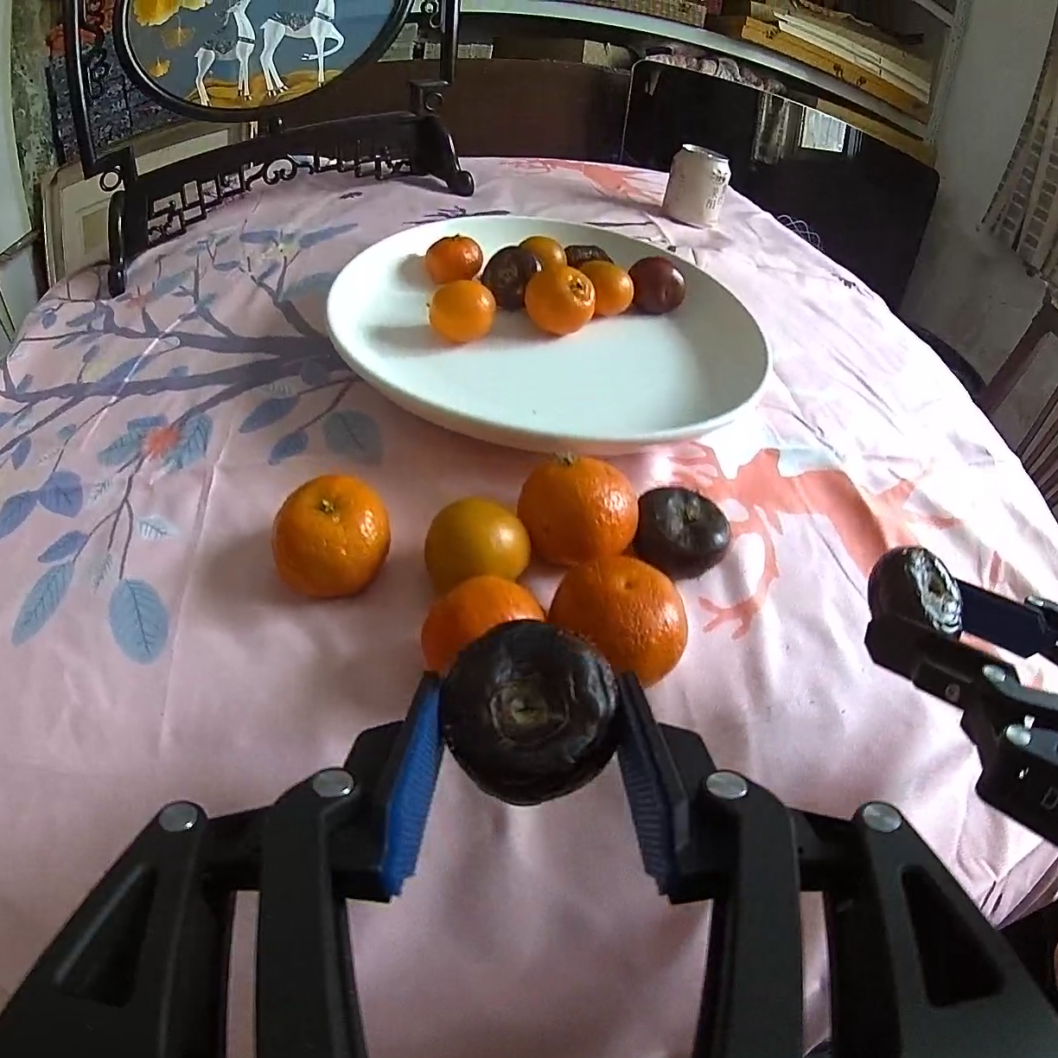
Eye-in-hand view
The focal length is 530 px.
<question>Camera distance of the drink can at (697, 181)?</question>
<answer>I'd estimate 44.3 centimeters.</answer>
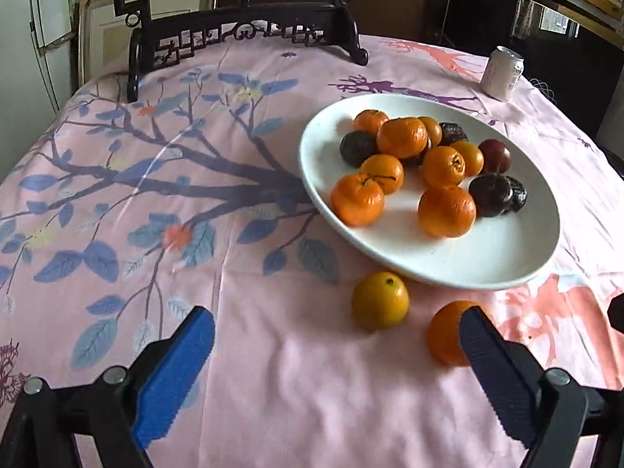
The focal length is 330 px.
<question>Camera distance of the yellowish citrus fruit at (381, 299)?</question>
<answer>I'd estimate 18.7 centimeters.</answer>
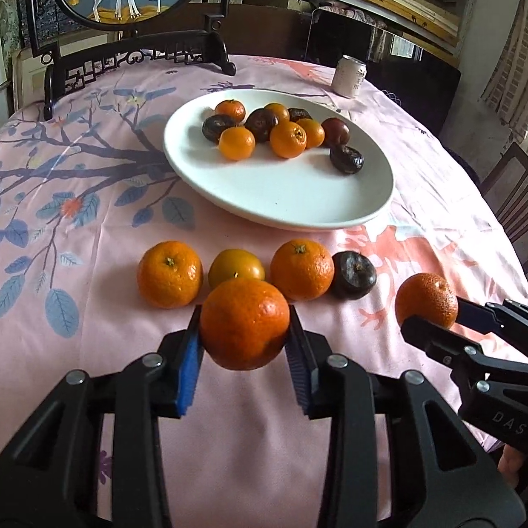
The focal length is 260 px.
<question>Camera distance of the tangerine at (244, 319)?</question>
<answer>I'd estimate 9.5 centimeters.</answer>
